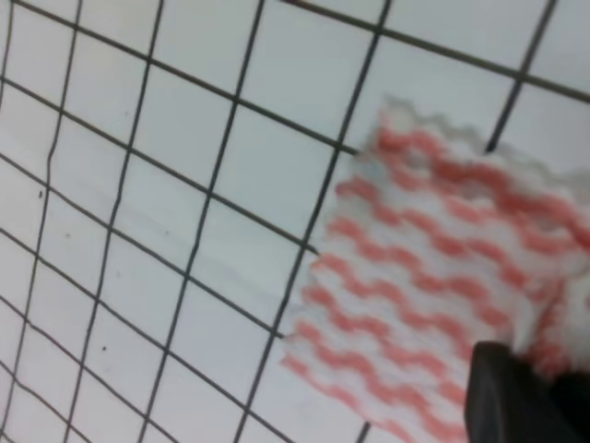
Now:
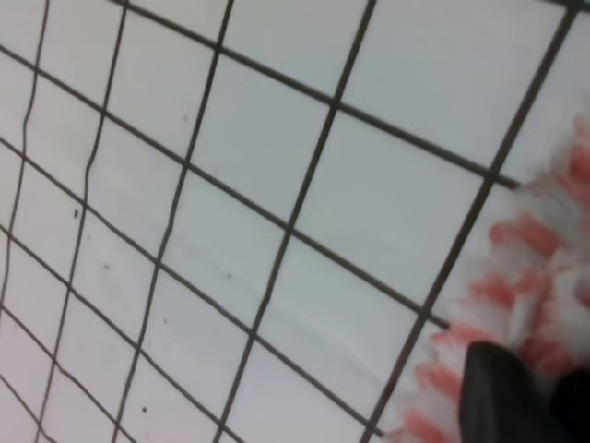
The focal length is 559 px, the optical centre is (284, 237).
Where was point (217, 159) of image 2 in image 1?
[153, 144]
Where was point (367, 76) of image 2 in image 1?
[256, 79]
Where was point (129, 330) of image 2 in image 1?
[89, 286]
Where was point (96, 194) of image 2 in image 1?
[57, 177]
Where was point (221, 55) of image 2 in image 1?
[152, 65]
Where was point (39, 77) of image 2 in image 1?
[5, 84]
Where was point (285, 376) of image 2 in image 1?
[211, 304]
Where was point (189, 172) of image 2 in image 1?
[132, 155]
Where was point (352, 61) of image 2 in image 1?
[245, 69]
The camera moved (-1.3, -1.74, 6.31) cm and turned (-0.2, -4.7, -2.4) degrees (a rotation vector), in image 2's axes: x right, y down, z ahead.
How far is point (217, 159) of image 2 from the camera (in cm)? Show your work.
In image 1: (153, 144)
Lens distortion: small
Corrected for the turn = (153, 144) rotated by (0.2, 4.7, 2.4) degrees = (204, 139)
Shift in y = 139 - 159 = -20 px
Pixels from centre = 139 - 237 = -98 px
Depth = (focal length × move down - pixels from centre × move ahead) / shift = (559 × (-1.74) - (-98) × 6.31) / (-20) = (-972.66 - (-618.38)) / (-20) = -354.28 / (-20) = 17.7 cm
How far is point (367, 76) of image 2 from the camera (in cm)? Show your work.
In image 1: (256, 79)
Lens distortion: small
Corrected for the turn = (256, 79) rotated by (0.2, 4.7, 2.4) degrees = (309, 77)
Shift in x = 309 - 367 = -58 px
Pixels from centre = 309 - 284 = 25 px
Depth = (focal length × move right - pixels from centre × move ahead) / shift = (559 × (-1.3) - 25 × 6.31) / (-58) = (-726.7 - 157.75) / (-58) = -884.45 / (-58) = 15.2 cm
